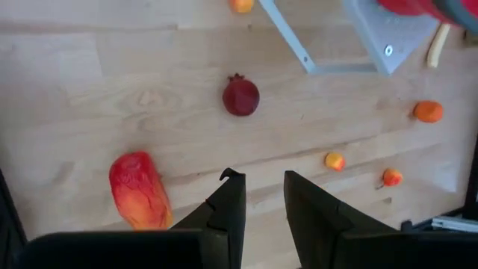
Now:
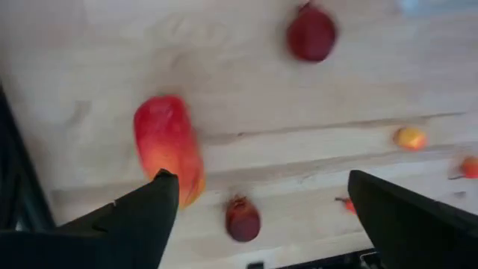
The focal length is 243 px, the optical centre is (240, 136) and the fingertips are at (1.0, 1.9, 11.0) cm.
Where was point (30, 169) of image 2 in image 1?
[19, 226]
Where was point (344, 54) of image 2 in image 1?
[270, 105]
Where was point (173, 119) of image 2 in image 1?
[141, 170]
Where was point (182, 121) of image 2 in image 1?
[149, 170]
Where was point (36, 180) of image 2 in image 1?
[23, 234]
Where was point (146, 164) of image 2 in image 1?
[121, 209]
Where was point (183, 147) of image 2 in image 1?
[151, 190]
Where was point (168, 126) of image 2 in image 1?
[137, 176]
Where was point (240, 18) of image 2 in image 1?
[187, 88]
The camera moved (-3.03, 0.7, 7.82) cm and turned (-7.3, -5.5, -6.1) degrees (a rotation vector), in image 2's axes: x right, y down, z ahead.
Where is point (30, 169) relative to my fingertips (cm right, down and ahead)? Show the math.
Same point in image 1: (19, 226)
Lens distortion: small
Corrected for the turn = (19, 226) rotated by (7.3, 5.5, 6.1) degrees = (58, 167)
Parallax in x = 58 - 30 = 28 px
Pixels from centre = 58 - 240 = -182 px
Depth = (focal length * move right - pixels from centre * move ahead) / parallax = (243 * (-3.03) - (-182) * 7.82) / 28 = (-736.29 - (-1423.24)) / 28 = 686.95 / 28 = 24.5 cm
Right of the camera ≈ -21.5 cm
Down from the camera ≈ 3.4 cm
From the fingertips = (right, down, depth) - fingertips = (-21.5, 3.4, 24.5) - (1.0, 1.9, 11.0) = (-22.5, 1.5, 13.5) cm
Is that point where the fingertips would close? no
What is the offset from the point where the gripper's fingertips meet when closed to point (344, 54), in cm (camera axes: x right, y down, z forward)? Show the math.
Same point in image 1: (270, 105)
Lens distortion: small
Corrected for the turn = (270, 105) rotated by (7.3, 5.5, 6.1) degrees = (300, 77)
Parallax in x = 300 - 344 = -44 px
Pixels from centre = 300 - 240 = 60 px
Depth = (focal length * move right - pixels from centre * move ahead) / parallax = (243 * (-3.03) - 60 * 7.82) / (-44) = (-736.29 - 469.2) / (-44) = -1205.49 / (-44) = 27.4 cm
Right of the camera ≈ 11.8 cm
Down from the camera ≈ -9.4 cm
From the fingertips = (right, down, depth) - fingertips = (11.8, -9.4, 27.4) - (1.0, 1.9, 11.0) = (10.8, -11.3, 16.4) cm
Is that point where the fingertips would close? no
